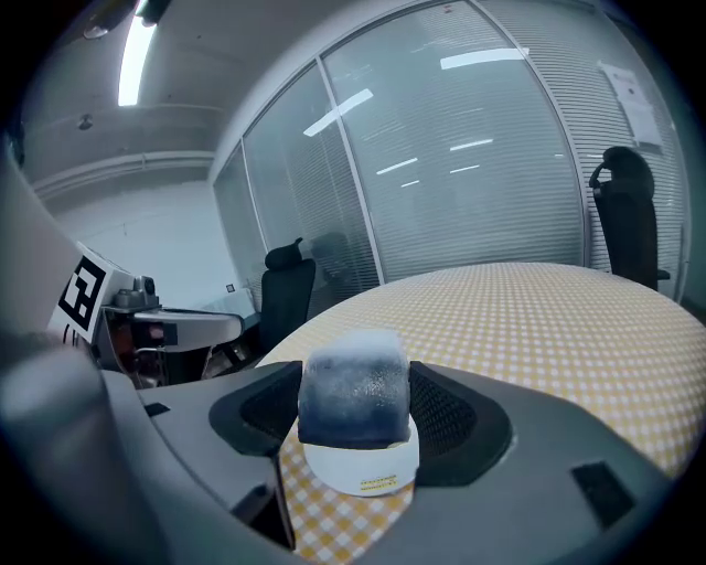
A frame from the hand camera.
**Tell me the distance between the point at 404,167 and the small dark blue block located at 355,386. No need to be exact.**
89cm

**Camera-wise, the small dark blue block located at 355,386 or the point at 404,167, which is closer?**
the small dark blue block located at 355,386

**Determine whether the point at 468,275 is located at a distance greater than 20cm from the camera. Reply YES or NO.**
YES

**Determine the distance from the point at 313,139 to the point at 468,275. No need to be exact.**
116cm

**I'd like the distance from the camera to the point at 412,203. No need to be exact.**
73cm

